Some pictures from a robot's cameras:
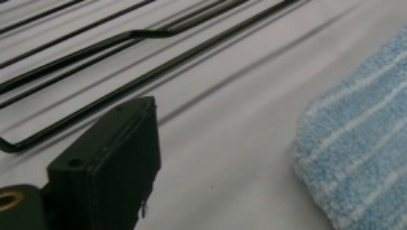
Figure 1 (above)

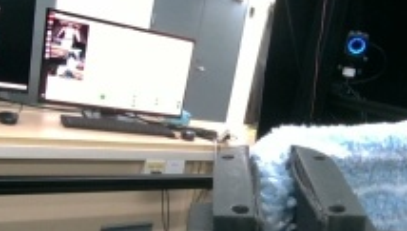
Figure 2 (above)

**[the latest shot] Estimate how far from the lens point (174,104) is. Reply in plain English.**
From the lens, point (174,104) is about 192.2 cm away.

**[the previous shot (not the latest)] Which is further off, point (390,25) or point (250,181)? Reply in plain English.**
When point (390,25) and point (250,181) are compared by camera distance, the farther is point (390,25).

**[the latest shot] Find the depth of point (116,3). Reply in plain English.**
In camera coordinates, point (116,3) has a depth of 382.1 cm.

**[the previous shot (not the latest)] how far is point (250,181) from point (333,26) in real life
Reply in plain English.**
Between point (333,26) and point (250,181), the distance is 11.4 cm.

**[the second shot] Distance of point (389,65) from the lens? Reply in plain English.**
The distance from the camera to point (389,65) is 137.6 cm.

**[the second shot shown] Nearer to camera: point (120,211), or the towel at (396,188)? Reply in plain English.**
Point (120,211) and the towel at (396,188) differ in depth, and the closer of them is the towel at (396,188).

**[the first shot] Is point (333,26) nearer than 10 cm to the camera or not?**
No

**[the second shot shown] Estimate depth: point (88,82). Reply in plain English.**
The distance between the lens and point (88,82) is 173.3 cm.

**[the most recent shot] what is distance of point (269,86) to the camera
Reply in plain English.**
Measured from the camera, point (269,86) is 142.1 cm away.

